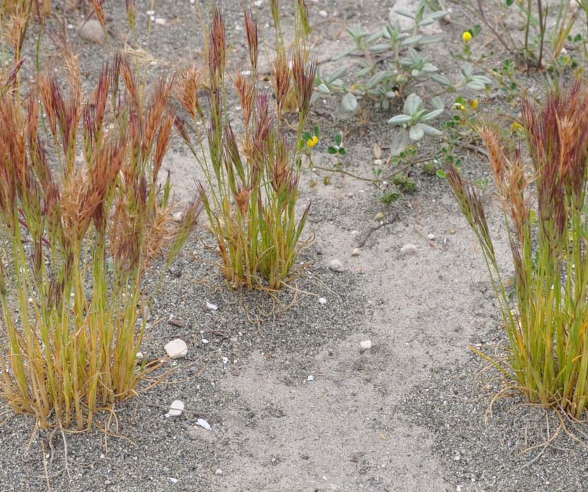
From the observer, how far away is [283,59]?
2.63m

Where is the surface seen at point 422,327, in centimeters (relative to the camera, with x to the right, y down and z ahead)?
(35, 22, 271)

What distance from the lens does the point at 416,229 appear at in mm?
3071

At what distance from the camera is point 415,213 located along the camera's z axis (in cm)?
313

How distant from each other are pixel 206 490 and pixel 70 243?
659 mm

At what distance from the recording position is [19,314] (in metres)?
2.71

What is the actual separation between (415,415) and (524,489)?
0.33 meters

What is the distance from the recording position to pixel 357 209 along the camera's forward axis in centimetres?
315

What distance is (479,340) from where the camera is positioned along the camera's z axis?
264 centimetres

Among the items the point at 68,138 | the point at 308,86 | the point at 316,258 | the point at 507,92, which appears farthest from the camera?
the point at 507,92

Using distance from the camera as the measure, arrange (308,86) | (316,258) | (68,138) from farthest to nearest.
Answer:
1. (316,258)
2. (308,86)
3. (68,138)

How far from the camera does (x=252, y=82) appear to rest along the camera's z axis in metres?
2.40

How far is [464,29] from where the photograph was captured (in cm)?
394

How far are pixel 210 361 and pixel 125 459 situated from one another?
39 centimetres

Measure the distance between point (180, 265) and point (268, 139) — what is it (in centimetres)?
60

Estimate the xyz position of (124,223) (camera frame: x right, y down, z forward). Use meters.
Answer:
(-0.34, -0.04, 1.98)

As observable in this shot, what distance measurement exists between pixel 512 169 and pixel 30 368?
111 cm

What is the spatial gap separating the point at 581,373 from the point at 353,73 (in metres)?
1.76

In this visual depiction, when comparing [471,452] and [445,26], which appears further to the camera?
[445,26]

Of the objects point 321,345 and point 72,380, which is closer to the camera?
point 72,380

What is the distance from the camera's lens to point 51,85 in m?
2.04

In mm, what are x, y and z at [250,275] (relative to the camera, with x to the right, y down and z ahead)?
(-119, 81, 2732)
